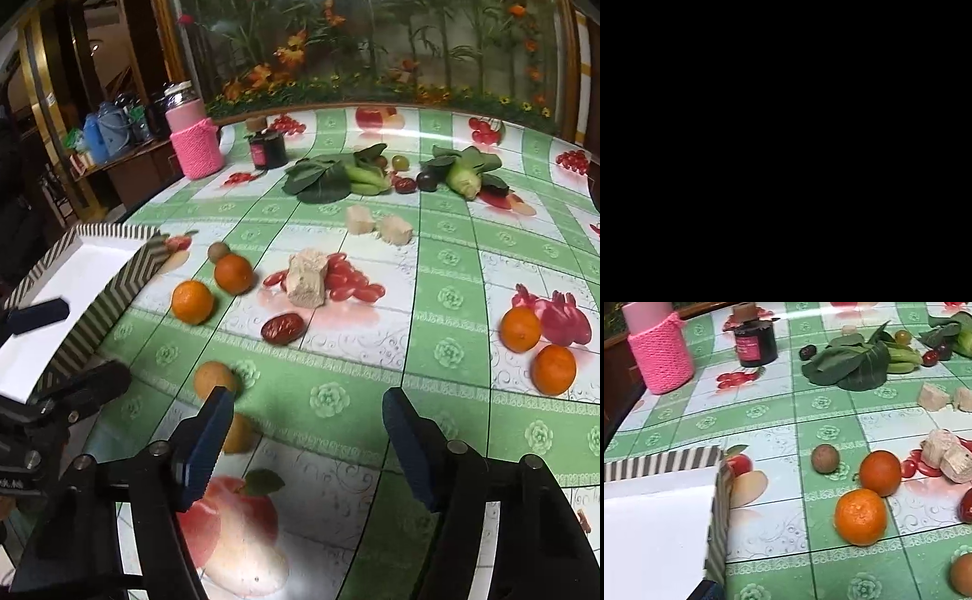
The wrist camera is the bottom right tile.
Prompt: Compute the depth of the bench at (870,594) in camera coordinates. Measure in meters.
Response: 0.154 m.

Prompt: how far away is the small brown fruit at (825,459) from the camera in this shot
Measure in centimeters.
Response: 22.4 cm.

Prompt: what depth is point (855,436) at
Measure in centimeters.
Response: 26.4 cm.

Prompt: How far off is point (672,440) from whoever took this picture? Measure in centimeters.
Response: 32.0 cm.

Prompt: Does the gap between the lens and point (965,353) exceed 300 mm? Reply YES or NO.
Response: YES.

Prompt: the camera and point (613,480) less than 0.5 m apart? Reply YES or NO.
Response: YES.

